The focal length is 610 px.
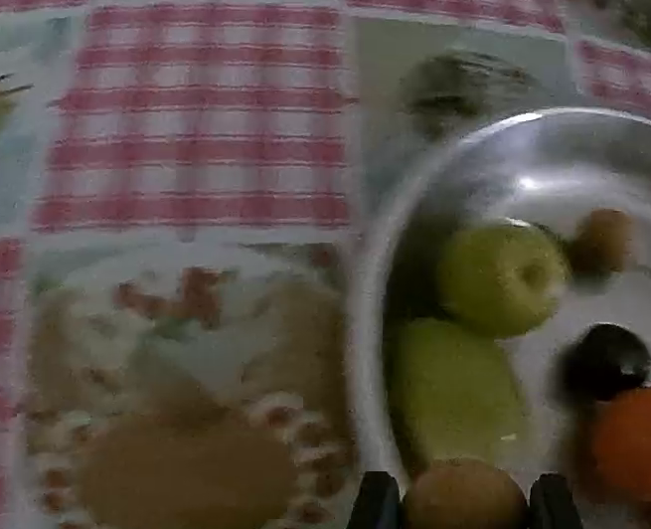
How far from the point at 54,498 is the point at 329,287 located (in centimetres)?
11.8

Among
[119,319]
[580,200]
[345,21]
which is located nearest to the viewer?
[119,319]

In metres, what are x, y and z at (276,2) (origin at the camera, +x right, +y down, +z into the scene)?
(-0.028, -0.125, 0.274)

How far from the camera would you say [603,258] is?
0.218 metres

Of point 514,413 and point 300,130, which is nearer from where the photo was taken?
point 514,413

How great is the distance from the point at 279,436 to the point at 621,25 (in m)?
0.296

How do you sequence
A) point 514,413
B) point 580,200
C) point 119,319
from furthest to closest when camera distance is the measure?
1. point 580,200
2. point 119,319
3. point 514,413

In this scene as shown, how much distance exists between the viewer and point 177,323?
201 millimetres

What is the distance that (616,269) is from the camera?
21.8 centimetres

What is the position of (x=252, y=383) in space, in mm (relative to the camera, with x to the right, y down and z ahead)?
(-24, 38, 196)

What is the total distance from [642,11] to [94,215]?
1.078 ft

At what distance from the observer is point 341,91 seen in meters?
0.254

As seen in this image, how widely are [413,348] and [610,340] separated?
0.243ft

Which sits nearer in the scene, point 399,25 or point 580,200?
point 580,200

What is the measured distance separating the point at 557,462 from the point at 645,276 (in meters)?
0.095

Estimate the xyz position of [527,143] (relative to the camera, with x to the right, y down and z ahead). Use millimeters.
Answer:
(77, -49, 227)

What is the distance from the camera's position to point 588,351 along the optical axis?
0.647 feet

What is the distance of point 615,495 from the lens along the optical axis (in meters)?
0.189

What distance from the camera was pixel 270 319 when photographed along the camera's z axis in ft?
0.675

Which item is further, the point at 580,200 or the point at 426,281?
the point at 580,200

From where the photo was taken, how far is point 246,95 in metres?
0.247

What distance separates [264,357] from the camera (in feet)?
0.655
